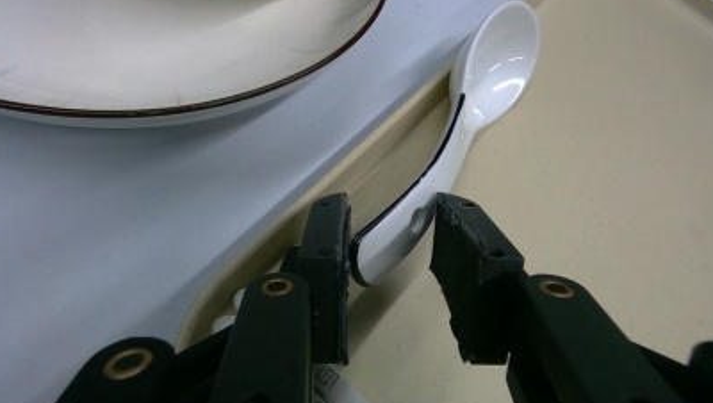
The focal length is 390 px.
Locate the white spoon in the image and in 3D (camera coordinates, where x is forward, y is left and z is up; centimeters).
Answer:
(462,122), at (12.6, -3.5, 2.6)

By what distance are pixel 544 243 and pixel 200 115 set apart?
5.10 inches

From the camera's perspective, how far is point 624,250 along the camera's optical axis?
15.8cm

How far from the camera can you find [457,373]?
4.65 inches

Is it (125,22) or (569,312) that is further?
(125,22)

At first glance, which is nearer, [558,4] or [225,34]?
[225,34]

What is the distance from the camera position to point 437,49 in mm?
184

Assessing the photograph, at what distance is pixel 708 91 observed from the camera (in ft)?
0.76

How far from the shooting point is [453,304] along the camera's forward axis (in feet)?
0.28

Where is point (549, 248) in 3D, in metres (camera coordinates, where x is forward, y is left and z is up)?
(0.149, -0.075, -0.018)

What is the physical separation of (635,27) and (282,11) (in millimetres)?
229

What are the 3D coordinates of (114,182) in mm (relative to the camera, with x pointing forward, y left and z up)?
(118, 74, 6)

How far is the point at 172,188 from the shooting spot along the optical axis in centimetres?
12.3

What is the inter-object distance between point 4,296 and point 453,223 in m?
0.12

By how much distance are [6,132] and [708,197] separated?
0.943 feet

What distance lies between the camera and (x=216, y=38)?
0.458ft

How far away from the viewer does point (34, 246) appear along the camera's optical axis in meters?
0.11
